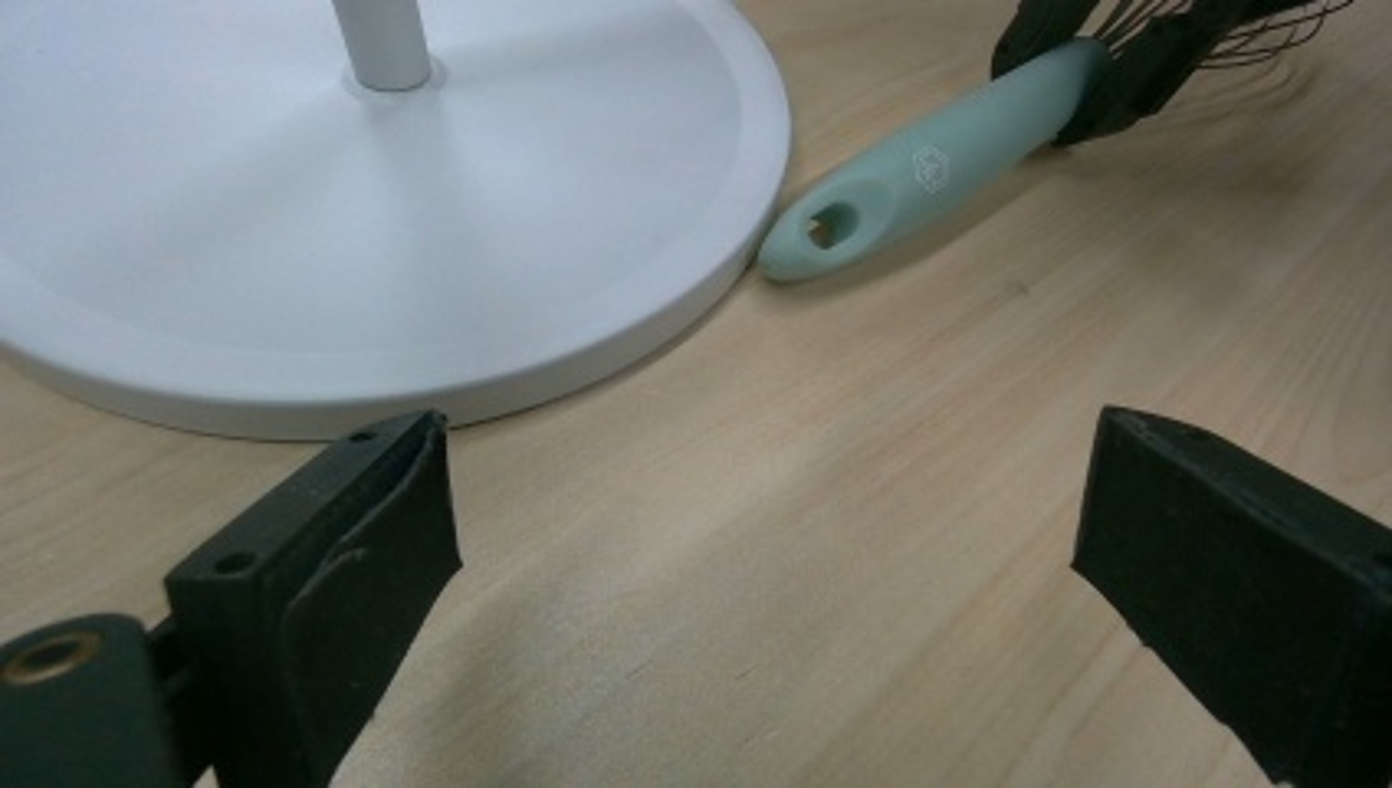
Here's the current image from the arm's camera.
- the teal handle z distance from camera: 6in.
